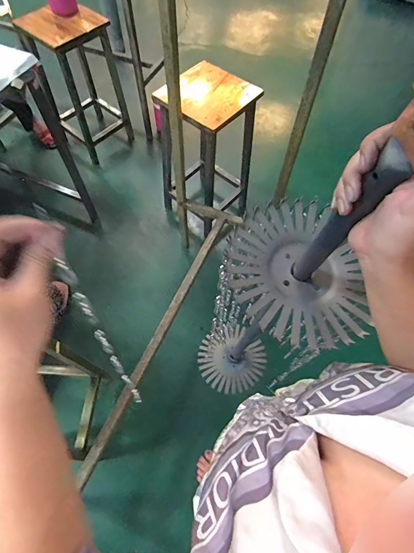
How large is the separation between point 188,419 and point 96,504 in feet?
1.298

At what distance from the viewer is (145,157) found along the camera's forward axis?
82.96 inches

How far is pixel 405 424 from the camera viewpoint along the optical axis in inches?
10.01

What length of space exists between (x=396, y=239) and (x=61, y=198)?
68.41 inches

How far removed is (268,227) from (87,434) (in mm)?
1015

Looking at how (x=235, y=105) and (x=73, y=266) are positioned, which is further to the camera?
(x=73, y=266)

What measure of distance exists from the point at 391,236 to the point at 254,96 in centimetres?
122.6

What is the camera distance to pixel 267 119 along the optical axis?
229.6 centimetres

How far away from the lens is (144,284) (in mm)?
1683

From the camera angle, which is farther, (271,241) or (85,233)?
(85,233)

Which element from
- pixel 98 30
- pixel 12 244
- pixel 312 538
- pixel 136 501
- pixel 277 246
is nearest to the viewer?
pixel 312 538

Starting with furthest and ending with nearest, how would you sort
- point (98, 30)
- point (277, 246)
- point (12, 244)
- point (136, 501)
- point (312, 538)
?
point (98, 30)
point (136, 501)
point (277, 246)
point (12, 244)
point (312, 538)

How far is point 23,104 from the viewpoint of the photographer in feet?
5.449

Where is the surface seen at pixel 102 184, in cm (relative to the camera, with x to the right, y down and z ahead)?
(-60.4, -52.9, 189.4)

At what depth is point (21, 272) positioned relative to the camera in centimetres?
25.0

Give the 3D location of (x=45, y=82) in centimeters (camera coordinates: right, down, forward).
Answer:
(-83.7, -100.6, 170.6)

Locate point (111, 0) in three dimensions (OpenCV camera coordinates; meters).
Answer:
(-0.633, -1.831, 2.186)

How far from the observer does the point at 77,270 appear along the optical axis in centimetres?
165.4

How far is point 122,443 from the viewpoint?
1192 millimetres

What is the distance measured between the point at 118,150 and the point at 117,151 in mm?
11

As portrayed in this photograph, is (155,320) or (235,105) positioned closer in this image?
(235,105)

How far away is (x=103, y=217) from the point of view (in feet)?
5.644

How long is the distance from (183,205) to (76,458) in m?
0.991
